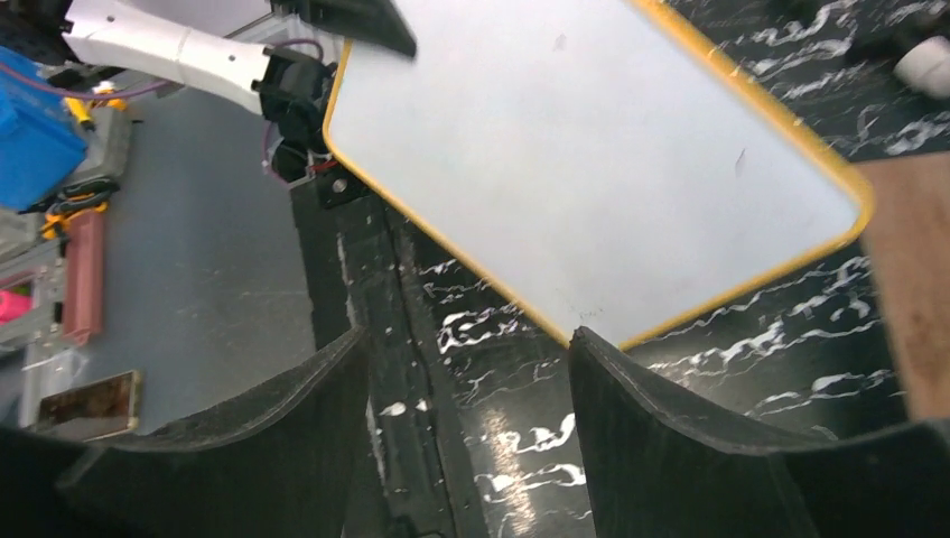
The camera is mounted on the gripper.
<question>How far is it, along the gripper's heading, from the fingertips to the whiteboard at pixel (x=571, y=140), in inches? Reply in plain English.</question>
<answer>Along the tool axis, the whiteboard at pixel (x=571, y=140) sits beyond the tool tip by 8.0 in.</answer>
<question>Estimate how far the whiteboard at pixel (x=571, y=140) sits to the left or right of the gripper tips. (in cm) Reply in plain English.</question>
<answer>The left/right gap between the gripper fingers and the whiteboard at pixel (x=571, y=140) measures 7.7 cm to the right.</answer>
